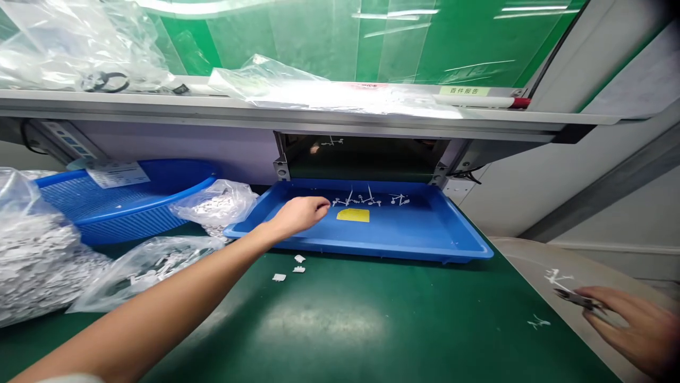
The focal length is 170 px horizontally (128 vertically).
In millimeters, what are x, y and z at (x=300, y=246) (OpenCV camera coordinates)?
(-100, 157, 364)

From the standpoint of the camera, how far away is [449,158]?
1.834ft

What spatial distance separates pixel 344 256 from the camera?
0.387 meters

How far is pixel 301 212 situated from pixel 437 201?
45.3 cm

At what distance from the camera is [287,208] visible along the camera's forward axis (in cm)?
31.2

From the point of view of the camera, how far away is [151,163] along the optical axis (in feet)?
1.818

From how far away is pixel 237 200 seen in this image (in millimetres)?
374

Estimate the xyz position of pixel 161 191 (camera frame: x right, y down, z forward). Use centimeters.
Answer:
(-67.4, 0.2, 61.2)

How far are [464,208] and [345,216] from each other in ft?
4.483

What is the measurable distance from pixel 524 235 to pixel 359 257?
3.708 ft

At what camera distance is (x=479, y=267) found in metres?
0.390

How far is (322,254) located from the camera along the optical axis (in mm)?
389

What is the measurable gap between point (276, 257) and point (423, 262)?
33.6cm

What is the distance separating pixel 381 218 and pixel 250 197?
0.369 metres

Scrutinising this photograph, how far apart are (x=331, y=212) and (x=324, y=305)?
11.71 inches

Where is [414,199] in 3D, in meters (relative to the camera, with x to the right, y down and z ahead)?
(0.248, 0.038, 0.619)

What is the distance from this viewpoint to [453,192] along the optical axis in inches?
22.65

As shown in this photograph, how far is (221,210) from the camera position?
0.415 m
